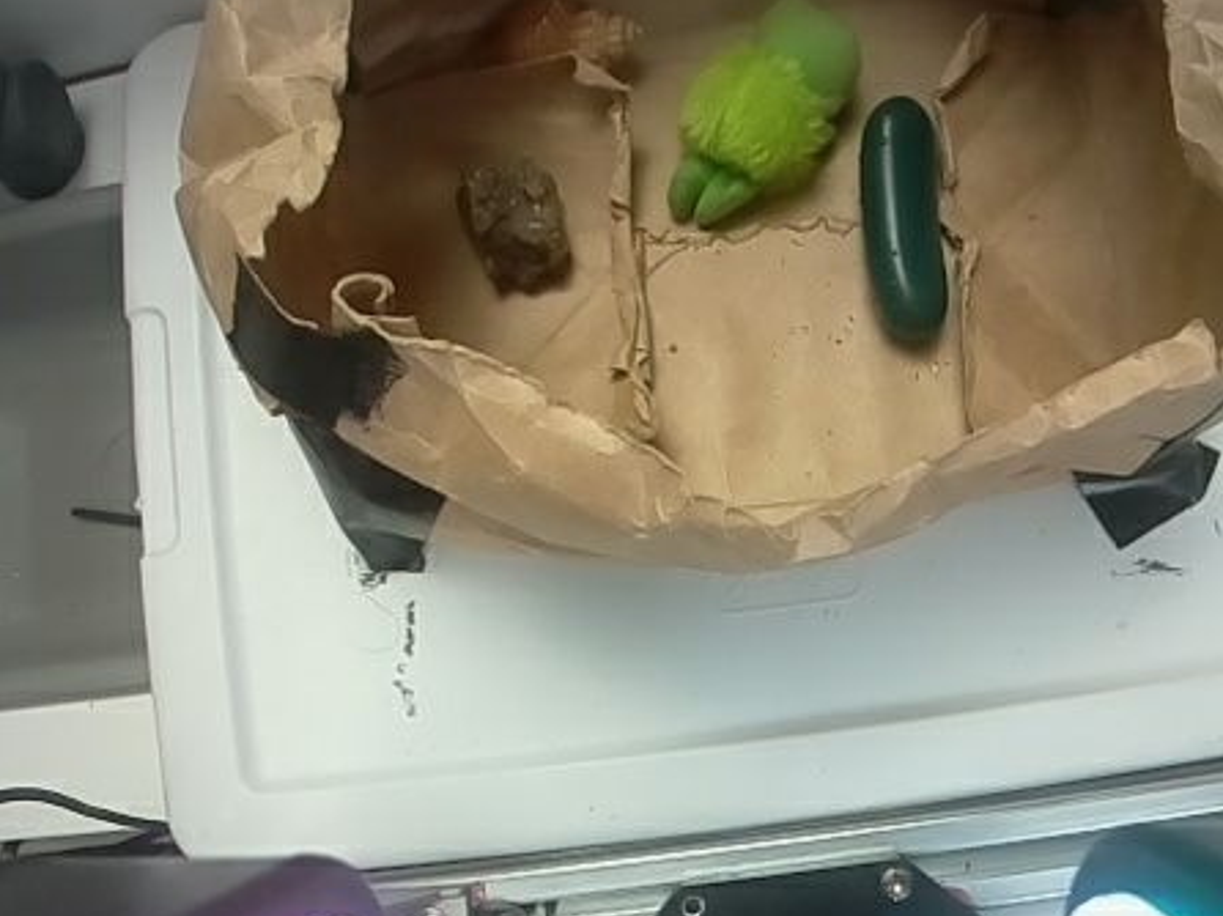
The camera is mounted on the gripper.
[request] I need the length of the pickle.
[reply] 77 millimeters
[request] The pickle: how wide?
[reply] 24 millimeters
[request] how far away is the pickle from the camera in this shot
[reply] 275 millimeters
